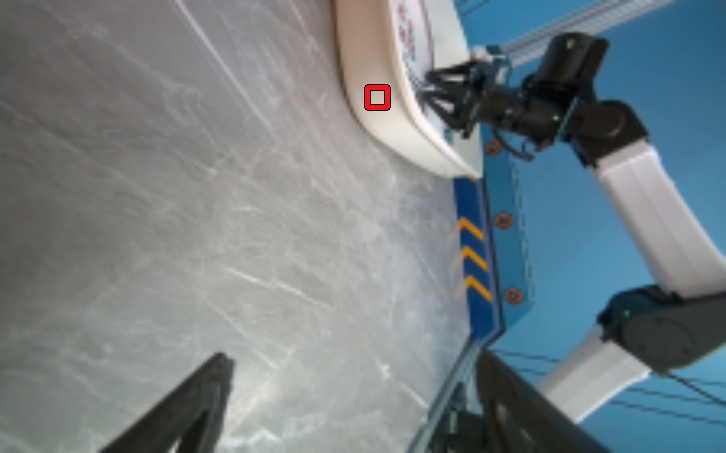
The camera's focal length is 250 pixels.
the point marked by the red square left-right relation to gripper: Right
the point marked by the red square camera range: 11.5 inches
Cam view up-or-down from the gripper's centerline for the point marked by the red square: Up
